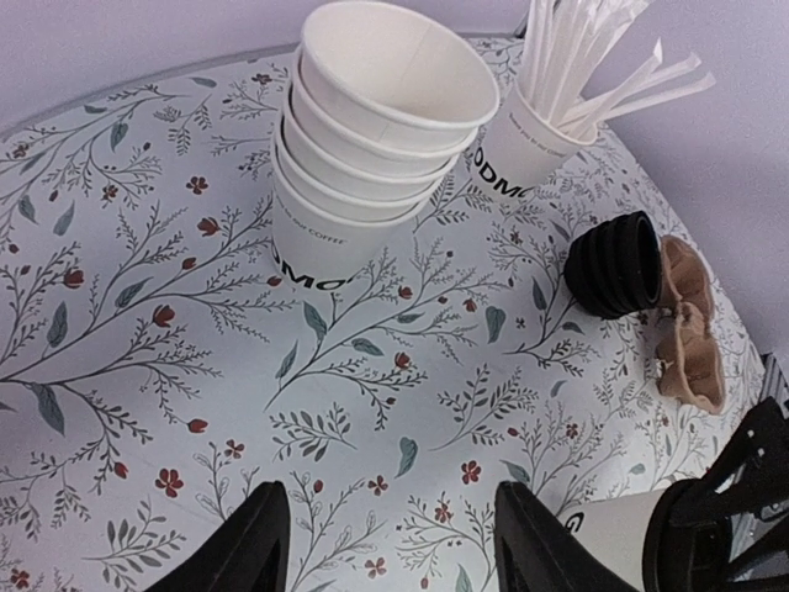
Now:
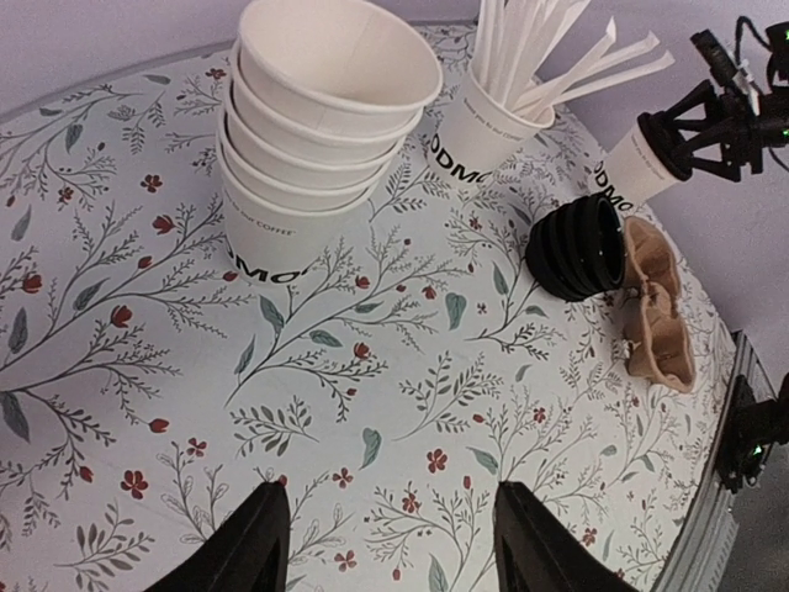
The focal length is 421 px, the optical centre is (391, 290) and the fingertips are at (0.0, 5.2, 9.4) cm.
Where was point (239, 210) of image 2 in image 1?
[292, 217]
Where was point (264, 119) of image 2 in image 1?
[324, 127]
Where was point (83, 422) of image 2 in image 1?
[120, 419]
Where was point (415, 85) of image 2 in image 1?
[473, 102]
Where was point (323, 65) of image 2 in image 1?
[381, 77]
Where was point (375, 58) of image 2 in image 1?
[431, 72]
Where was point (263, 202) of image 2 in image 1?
[316, 210]
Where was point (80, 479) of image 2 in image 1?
[114, 474]
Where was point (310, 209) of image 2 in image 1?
[362, 219]
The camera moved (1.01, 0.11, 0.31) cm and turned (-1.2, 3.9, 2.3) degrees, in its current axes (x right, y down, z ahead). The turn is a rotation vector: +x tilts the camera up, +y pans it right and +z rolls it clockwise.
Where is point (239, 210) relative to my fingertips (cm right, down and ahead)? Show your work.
Match in image 1: (292, 217)
Lens distortion: too large to triangulate
Depth by eye ≈ 19.6 cm
Right of the camera ≈ -7.5 cm
Down from the camera ≈ -3.9 cm
Offset = (right, down, depth) - fingertips = (-7.5, -3.9, 19.6) - (0.0, 5.2, 9.4) = (-7.5, -9.1, 10.2) cm
If I closed now, would that point be between the fingertips? no
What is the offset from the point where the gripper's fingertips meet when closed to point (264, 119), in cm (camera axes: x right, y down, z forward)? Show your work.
Match in image 1: (324, 127)
Lens distortion: too large to triangulate
Depth by eye ≈ 14.3 cm
Right of the camera ≈ -4.7 cm
Down from the camera ≈ -6.4 cm
Offset = (right, down, depth) - fingertips = (-4.7, -6.4, 14.3) - (0.0, 5.2, 9.4) = (-4.7, -11.6, 4.9) cm
If I closed now, would that point be between the fingertips? no
